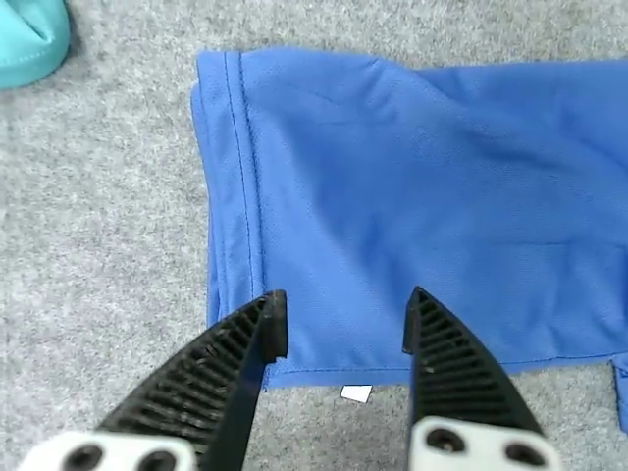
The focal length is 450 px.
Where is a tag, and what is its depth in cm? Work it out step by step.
Position in the image: (355, 393)
Opposite edges: (340, 394), (369, 394)
Size in pixels = 369 - 340 = 29 px
Physical size ≈ 1.4 cm
Distance from the camera = focal length * physical size / size in pixels = 450 * 1.4 / 29 = 21.7 cm
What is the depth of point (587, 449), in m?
0.236
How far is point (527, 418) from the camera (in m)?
0.080
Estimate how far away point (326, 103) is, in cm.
20.2
